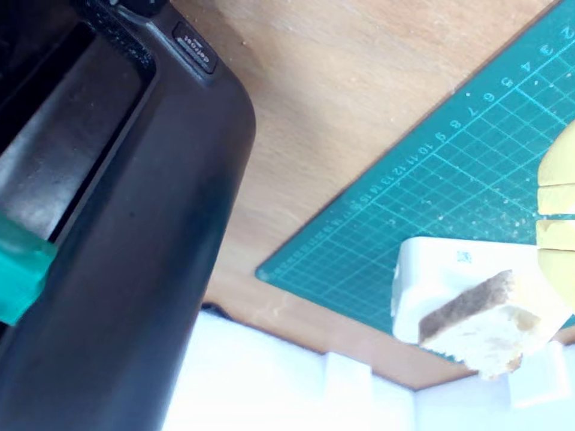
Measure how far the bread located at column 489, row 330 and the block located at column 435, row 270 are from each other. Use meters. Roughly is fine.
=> 0.06 metres
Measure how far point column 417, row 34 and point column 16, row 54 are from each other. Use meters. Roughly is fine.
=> 0.22 metres
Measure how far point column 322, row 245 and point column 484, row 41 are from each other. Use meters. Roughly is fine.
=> 0.25 metres
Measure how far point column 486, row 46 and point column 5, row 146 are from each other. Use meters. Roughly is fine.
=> 0.26 metres
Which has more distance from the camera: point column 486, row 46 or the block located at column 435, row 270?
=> the block located at column 435, row 270
